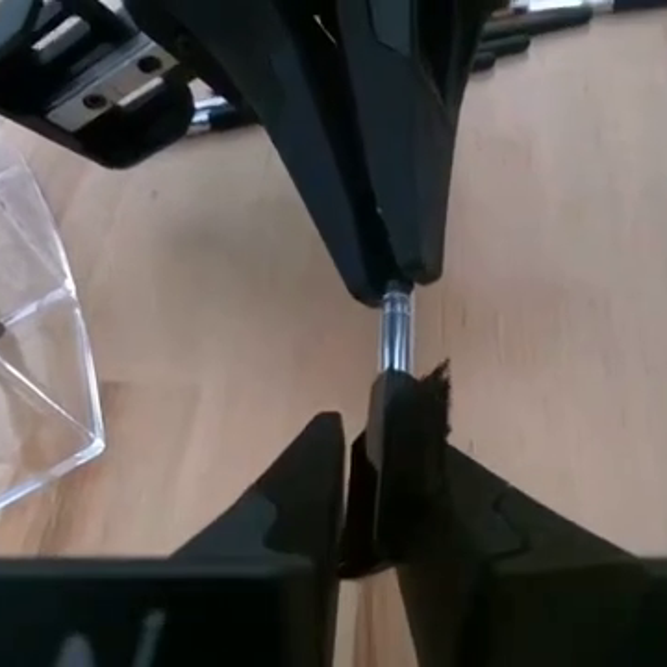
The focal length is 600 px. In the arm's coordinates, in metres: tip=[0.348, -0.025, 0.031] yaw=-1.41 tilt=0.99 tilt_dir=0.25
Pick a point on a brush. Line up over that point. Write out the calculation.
Brush: pixel (395, 339)
Where the gripper would land: (379, 519)
Error right in the picture ~ 0.007 m
Error up in the picture ~ 0.012 m
Picture right, in the arm's axes = (cos(yaw), sin(yaw)) = (cos(-1.41), sin(-1.41)) = (0.160, -0.987)
Picture up, in the arm's axes = (-sin(yaw), cos(yaw)) = (0.987, 0.160)
Move = error right * picture right + error up * picture up = 0.007 * (0.160, -0.987) + 0.012 * (0.987, 0.160) = (0.013, -0.005) m
New position = tip + move = (0.348, -0.025) + (0.013, -0.005) = (0.361, -0.030) m
Distance to move = sqrt(0.013**2 + (-0.005)**2) = 0.014 m
Already lined up (within 0.02 m)? 0.014 < 0.02, so yes
